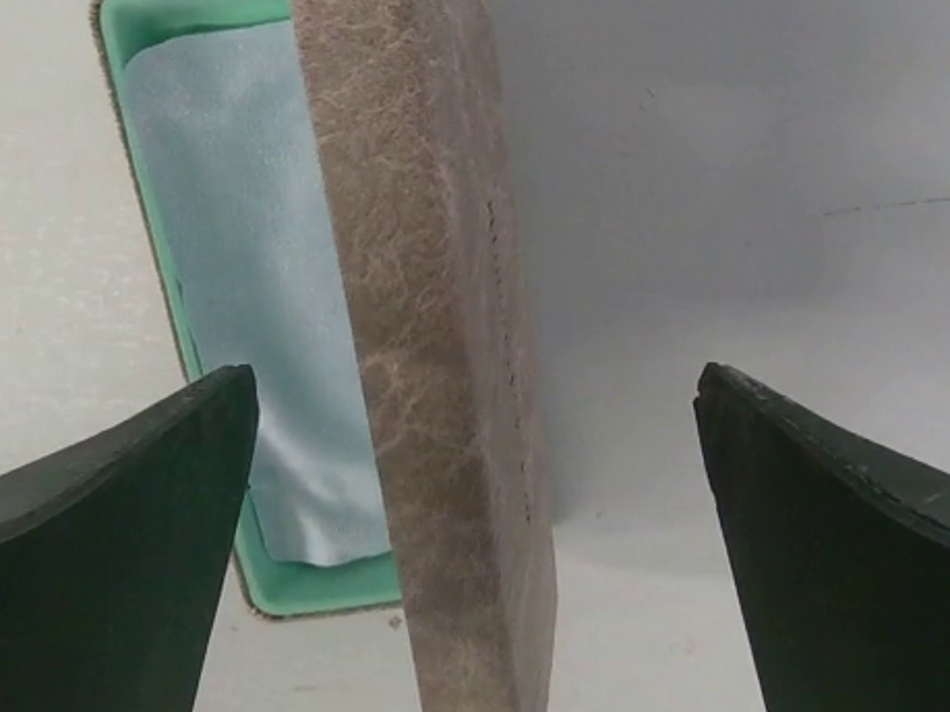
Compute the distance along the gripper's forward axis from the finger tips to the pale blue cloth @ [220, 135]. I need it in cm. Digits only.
6.1
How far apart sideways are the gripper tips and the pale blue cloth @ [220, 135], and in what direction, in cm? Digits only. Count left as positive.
+5.8
